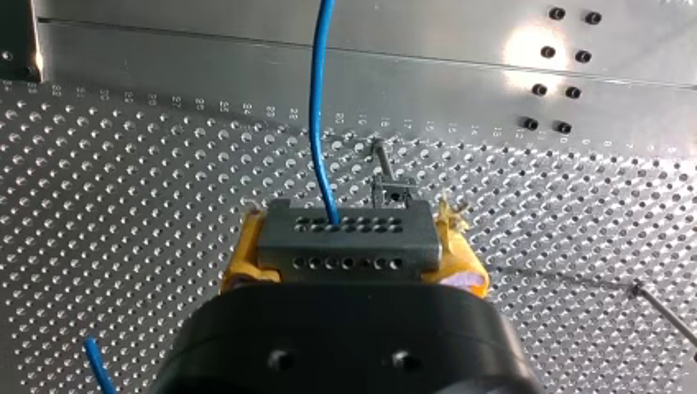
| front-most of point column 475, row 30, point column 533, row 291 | Point column 475, row 30. |
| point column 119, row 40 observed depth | 40.1 centimeters. |
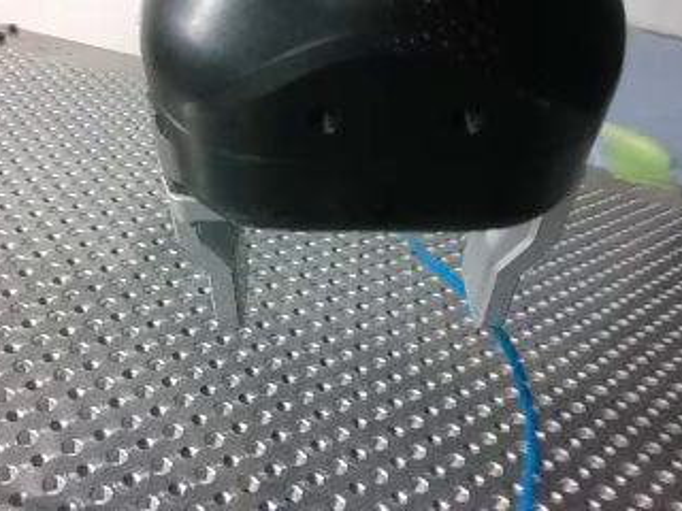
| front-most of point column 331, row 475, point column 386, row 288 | Point column 331, row 475. |
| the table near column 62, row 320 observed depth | 34.5 centimeters. |
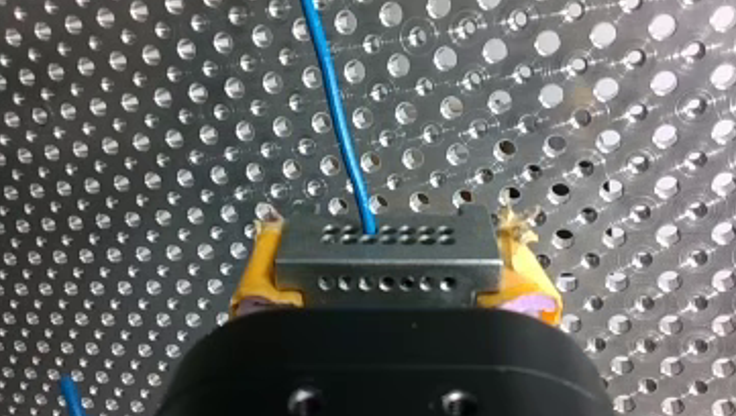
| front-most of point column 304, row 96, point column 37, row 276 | Point column 304, row 96. |
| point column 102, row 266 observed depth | 35.3 centimeters. |
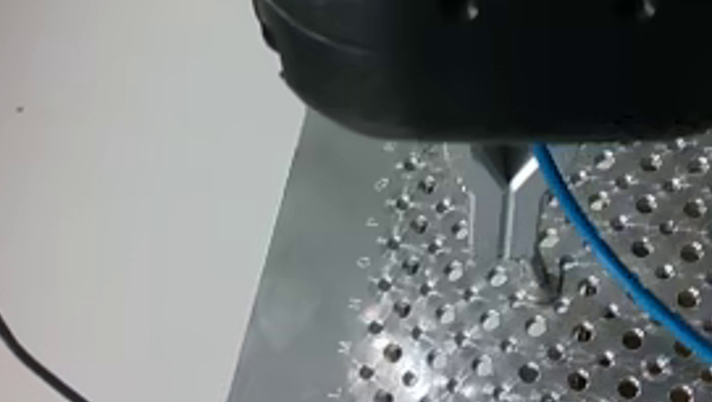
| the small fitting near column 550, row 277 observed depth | 33.6 centimeters. |
